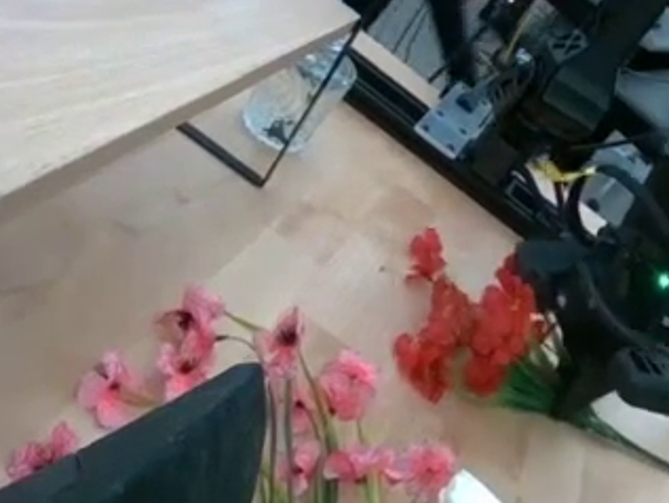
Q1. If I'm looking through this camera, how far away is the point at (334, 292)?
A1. Approx. 472 millimeters.

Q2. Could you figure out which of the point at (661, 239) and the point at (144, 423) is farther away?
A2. The point at (661, 239).

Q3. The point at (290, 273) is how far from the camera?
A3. Approx. 464 millimeters.

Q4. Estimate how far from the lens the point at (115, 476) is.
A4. Approx. 72 millimeters.

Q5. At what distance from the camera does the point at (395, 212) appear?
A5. Approx. 581 millimeters.

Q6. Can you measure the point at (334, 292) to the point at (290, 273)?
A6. Approx. 33 millimeters.

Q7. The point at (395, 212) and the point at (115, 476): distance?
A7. Approx. 517 millimeters.

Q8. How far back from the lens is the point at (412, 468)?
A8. Approx. 393 millimeters.

